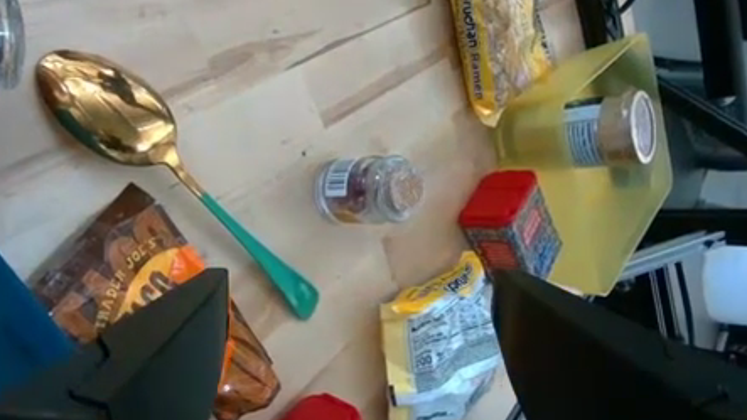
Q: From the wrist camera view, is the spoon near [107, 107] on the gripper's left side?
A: Yes.
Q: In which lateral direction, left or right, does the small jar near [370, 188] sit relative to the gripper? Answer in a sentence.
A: Relative to the gripper, the small jar near [370, 188] is on the right.
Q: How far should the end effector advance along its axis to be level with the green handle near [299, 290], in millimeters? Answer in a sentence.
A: Along the tool axis, the green handle near [299, 290] sits beyond the tool tip by 186 mm.
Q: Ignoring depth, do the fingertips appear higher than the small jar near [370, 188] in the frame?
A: No.
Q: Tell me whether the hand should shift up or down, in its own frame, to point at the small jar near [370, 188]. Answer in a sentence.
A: In the gripper frame, pointing straight at the small jar near [370, 188] requires the gripper to move down.
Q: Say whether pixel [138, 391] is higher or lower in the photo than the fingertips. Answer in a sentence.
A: Pixel [138, 391] is lower in the photo.
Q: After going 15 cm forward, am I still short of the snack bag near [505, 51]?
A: Yes.
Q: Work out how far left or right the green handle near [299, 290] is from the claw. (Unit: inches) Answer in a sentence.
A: The lateral shift required before the jaws line up with the green handle near [299, 290] is 0.8 in left.
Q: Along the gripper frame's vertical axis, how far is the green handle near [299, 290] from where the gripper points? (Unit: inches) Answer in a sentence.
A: The gripper's vertical error to the green handle near [299, 290], expressed in its own frame, is 4.2 in down.
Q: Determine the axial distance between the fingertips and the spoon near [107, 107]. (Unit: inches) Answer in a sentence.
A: The axial distance from the jaws to the spoon near [107, 107] is 5.5 in.
